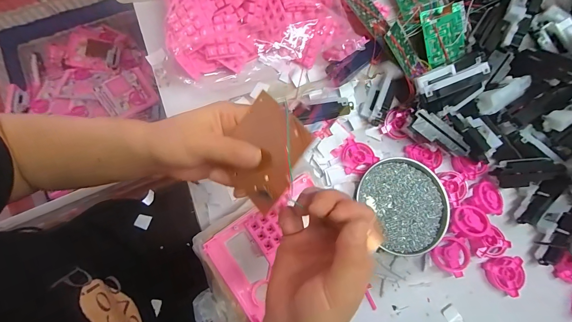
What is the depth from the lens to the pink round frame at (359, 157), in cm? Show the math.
Edges: (341, 145), (365, 172)
Actual span across the line of sight ≈ 5.4 cm
Apparent span = √((365 − 341)² + (172 − 145)²) = 36 px
Focal length ≈ 280 px
Depth = focal length × actual span / apparent span = 280 × 5.4 / 36 = 42.0 cm
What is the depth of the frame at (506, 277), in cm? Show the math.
Edges: (485, 276), (525, 276)
Actual span across the line of sight ≈ 5.8 cm
Apparent span = 525 − 485 = 40 px
Depth = focal length × actual span / apparent span = 280 × 5.8 / 40 = 40.6 cm
